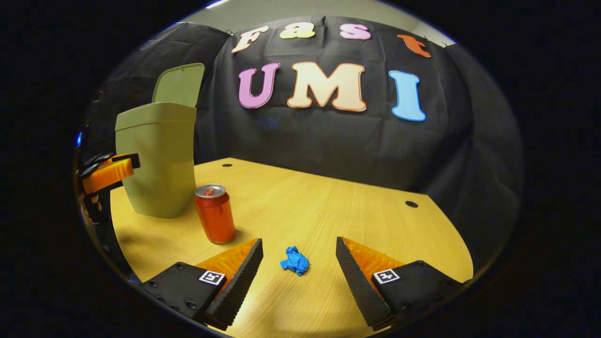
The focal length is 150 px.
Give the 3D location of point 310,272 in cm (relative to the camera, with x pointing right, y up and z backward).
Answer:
(1.5, -17.2, -18.2)

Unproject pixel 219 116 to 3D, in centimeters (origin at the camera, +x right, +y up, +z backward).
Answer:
(-53.0, 42.4, -79.4)

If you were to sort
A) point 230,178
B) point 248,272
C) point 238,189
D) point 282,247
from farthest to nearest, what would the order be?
1. point 230,178
2. point 238,189
3. point 282,247
4. point 248,272

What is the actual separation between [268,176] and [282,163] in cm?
14.3

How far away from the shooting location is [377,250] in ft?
0.737

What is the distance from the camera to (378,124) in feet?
1.642

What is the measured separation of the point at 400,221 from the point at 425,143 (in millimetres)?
394

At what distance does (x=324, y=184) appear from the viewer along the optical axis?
0.574 meters

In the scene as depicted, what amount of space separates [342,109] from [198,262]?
2.273 feet

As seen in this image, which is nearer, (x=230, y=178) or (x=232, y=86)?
(x=230, y=178)

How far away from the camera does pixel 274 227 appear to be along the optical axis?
0.956 feet

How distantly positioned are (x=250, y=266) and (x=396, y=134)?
2.072 ft

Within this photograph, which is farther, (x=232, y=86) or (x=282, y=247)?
(x=232, y=86)

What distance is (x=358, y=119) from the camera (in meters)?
0.527

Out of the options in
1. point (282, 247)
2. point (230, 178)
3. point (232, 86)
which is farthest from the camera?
point (232, 86)

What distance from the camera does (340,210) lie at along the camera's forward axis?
383mm

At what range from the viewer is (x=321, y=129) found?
0.602 meters

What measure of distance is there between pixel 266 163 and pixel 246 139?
0.198 m

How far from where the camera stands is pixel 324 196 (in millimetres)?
464

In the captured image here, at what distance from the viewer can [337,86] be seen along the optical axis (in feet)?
1.691

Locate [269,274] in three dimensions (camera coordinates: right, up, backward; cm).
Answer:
(-4.5, -17.1, -16.8)

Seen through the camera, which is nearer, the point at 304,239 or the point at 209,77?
the point at 304,239

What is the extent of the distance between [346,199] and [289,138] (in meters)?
0.405
